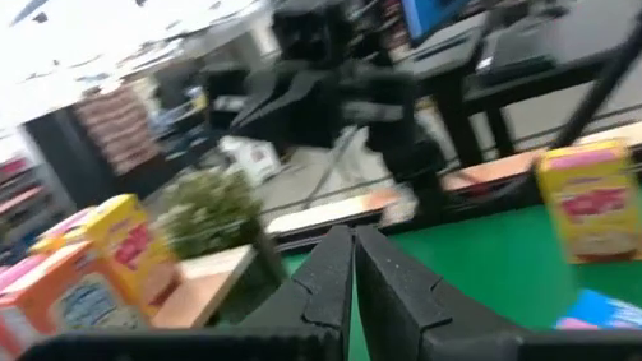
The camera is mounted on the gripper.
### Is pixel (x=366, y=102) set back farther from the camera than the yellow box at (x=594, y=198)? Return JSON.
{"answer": false}

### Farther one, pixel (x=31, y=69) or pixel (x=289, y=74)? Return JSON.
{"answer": "pixel (x=31, y=69)"}

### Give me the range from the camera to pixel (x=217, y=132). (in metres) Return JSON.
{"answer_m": 0.37}

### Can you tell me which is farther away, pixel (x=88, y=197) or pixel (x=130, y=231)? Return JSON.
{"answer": "pixel (x=88, y=197)"}

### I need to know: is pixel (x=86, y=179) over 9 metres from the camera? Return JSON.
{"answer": false}

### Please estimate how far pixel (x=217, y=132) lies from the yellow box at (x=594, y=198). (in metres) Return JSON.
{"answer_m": 0.37}

